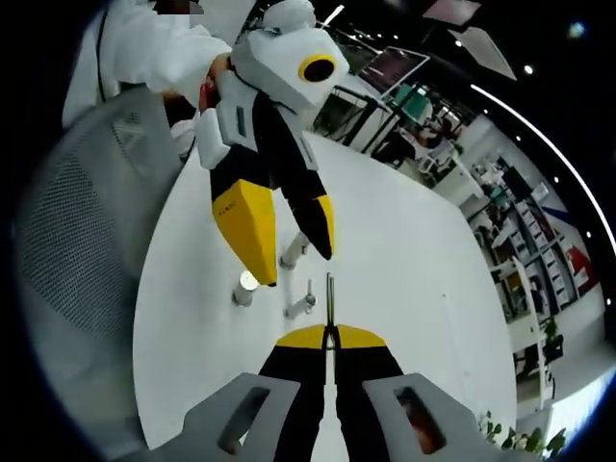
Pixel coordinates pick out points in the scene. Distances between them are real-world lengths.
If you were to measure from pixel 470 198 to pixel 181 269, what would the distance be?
4.079 metres

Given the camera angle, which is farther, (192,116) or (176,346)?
(192,116)

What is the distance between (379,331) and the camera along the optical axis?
285mm

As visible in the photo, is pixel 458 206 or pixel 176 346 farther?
pixel 458 206

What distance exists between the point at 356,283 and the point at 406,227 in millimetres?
263

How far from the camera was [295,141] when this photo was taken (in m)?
0.140

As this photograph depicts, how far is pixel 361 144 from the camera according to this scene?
1.987 m

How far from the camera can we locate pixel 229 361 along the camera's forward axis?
174 mm

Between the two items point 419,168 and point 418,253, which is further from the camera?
point 419,168

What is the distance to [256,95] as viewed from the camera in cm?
11.5

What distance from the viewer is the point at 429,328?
338 millimetres

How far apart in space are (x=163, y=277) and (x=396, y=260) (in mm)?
404

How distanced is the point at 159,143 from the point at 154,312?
0.238 meters

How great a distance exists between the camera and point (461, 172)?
2.625 metres

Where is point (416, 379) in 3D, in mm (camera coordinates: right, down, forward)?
(32, 49, 51)

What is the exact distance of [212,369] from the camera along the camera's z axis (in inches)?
6.28

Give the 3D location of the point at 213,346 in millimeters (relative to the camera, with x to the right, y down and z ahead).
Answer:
(-116, 121, 175)
